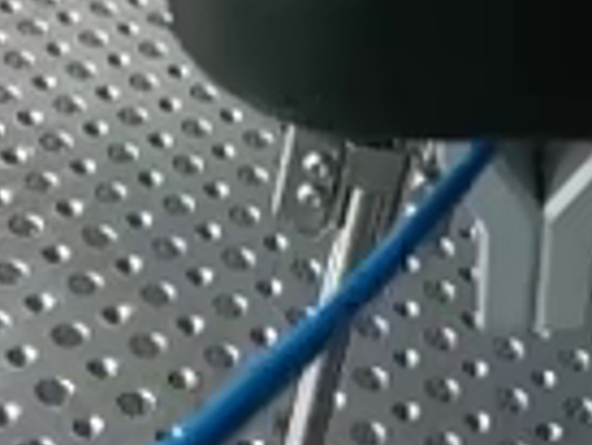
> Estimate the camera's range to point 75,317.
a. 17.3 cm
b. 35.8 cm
b
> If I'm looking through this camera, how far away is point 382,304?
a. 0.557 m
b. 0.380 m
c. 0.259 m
b
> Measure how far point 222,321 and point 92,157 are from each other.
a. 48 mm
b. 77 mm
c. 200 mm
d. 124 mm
b
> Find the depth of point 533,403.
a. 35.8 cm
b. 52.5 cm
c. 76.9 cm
a
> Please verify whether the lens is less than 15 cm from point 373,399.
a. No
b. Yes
a
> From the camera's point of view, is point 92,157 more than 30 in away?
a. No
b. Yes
a
